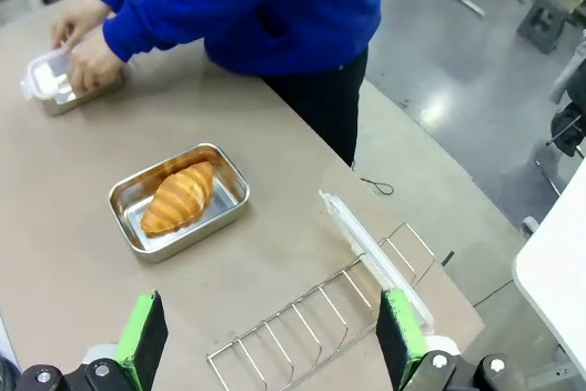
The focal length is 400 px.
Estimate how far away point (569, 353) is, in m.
0.467
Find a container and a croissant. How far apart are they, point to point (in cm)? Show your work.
Container: at (131, 194), depth ≈ 59.1 cm
Croissant: at (181, 199), depth ≈ 57.2 cm
Offset across the image ≈ 8.0 cm
Depth offset = 59.1 − 57.2 = 1.9 cm
Straight-line distance = √(offset across the image² + depth offset²) = √(8.0² + 1.9²) = 8.2 cm
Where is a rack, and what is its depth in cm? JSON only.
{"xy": [353, 286], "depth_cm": 54.2}
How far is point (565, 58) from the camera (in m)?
2.481
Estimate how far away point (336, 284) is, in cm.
54.3
